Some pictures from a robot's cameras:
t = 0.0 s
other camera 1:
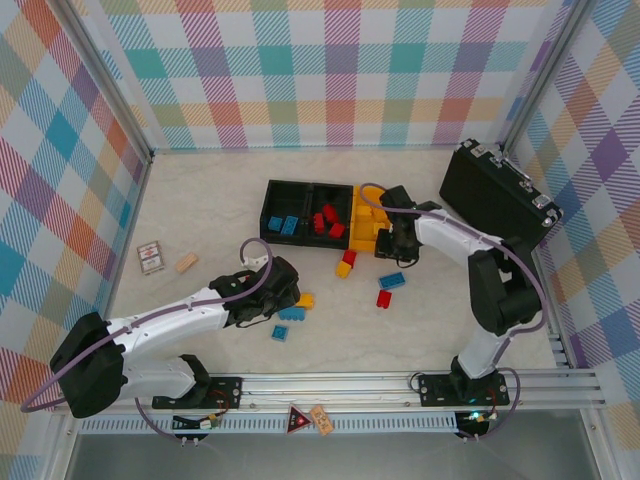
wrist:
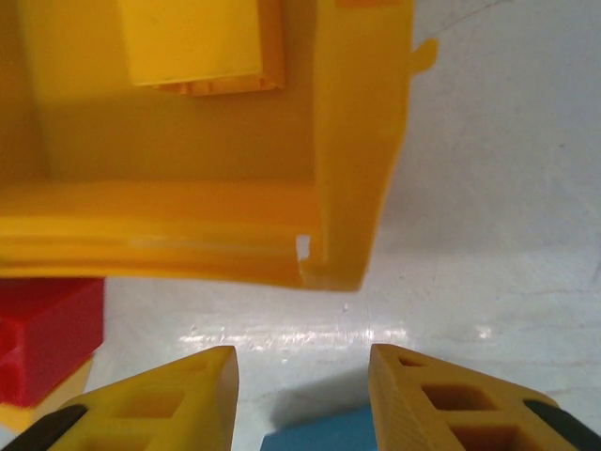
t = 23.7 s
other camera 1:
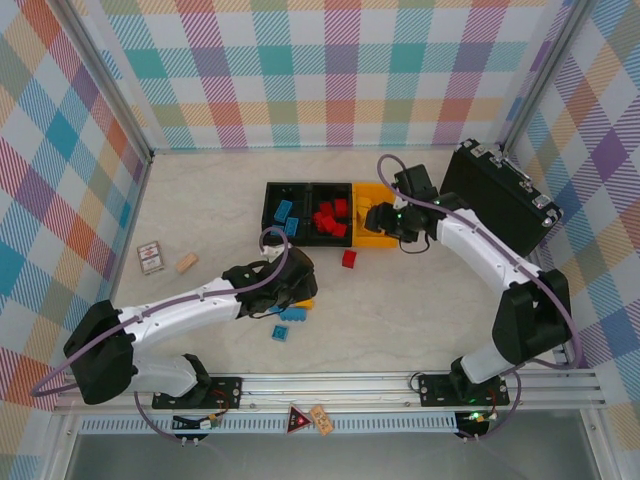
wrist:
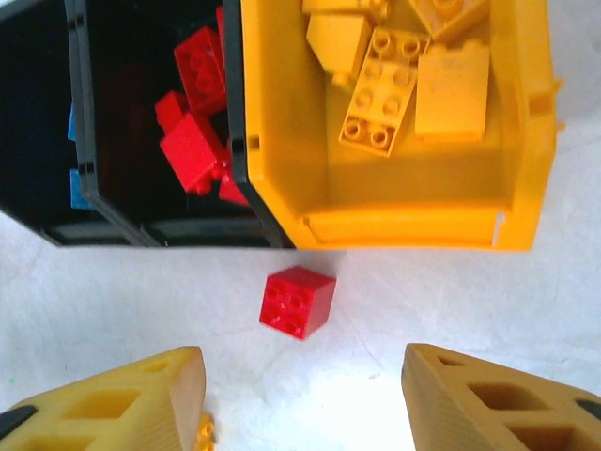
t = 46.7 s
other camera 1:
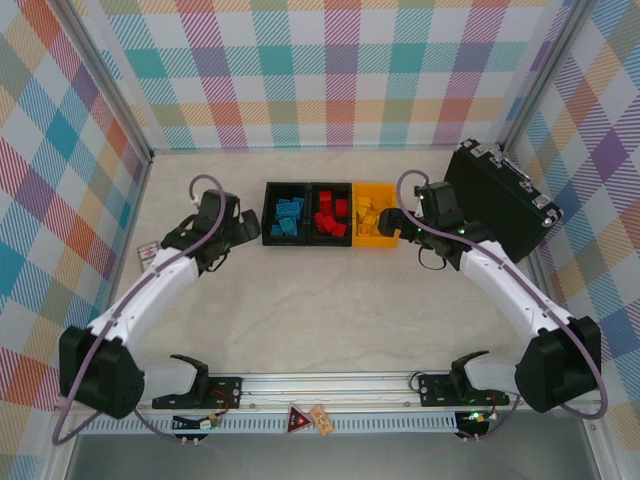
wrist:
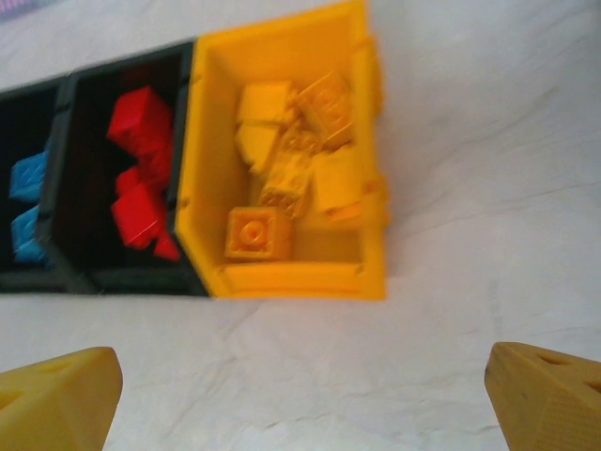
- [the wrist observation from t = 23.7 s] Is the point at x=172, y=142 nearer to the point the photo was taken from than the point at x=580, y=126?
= no
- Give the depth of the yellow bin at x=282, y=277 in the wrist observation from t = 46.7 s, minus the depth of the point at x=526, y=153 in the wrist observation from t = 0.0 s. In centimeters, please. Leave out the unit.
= 12.9
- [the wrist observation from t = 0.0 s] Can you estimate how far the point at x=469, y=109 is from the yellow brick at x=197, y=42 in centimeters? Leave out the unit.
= 7.7
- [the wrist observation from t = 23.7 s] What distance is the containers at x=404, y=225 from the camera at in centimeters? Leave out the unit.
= 18.2
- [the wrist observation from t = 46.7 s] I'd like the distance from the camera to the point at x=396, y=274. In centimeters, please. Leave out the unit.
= 25.5
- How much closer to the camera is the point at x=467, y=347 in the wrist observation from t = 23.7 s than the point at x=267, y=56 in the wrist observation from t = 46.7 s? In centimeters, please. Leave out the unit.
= 4.5
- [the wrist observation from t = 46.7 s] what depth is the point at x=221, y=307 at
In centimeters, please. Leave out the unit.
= 29.5
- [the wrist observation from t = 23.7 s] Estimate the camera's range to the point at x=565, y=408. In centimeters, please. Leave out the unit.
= 6.0
